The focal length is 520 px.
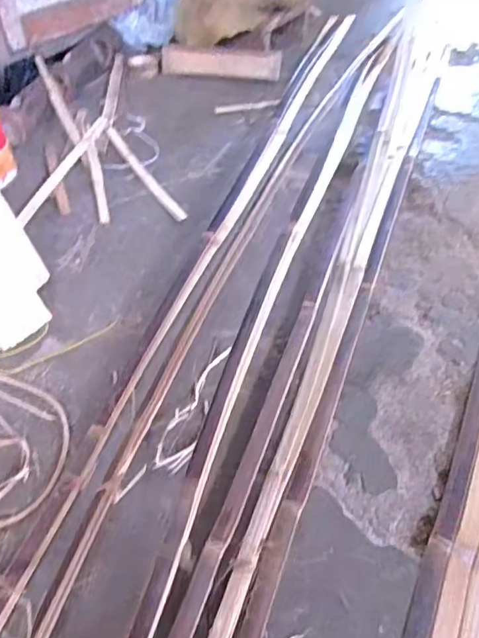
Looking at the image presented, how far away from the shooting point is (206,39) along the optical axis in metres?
1.37

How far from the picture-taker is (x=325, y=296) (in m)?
0.87

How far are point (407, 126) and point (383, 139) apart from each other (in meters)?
0.21

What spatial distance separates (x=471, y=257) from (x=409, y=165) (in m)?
0.28

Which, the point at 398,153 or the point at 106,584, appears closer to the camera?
the point at 106,584

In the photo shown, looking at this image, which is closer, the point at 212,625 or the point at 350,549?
the point at 212,625

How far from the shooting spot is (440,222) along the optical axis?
1.03m

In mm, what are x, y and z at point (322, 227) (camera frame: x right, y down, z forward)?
(159, -174, 1006)

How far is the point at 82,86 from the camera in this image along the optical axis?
51.91 inches

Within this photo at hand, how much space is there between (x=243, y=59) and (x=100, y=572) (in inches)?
49.35

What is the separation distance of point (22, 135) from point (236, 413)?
2.747 feet

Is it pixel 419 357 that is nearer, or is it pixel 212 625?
pixel 212 625

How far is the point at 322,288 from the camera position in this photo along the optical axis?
88.7 centimetres

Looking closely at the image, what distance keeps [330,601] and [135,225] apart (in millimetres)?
730

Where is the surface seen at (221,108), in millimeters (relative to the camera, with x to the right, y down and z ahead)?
(-43, -517, 1300)

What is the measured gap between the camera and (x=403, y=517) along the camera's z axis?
0.65 m

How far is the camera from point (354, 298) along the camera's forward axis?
873 mm

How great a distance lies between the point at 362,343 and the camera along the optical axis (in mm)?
817

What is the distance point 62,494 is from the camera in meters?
0.65

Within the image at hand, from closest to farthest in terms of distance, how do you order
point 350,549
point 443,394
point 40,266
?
point 350,549, point 443,394, point 40,266

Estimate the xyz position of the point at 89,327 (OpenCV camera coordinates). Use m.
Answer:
(-0.247, 0.014, 0.866)

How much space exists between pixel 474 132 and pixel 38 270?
1026 mm

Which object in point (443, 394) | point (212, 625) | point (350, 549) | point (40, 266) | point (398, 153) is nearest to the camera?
point (212, 625)
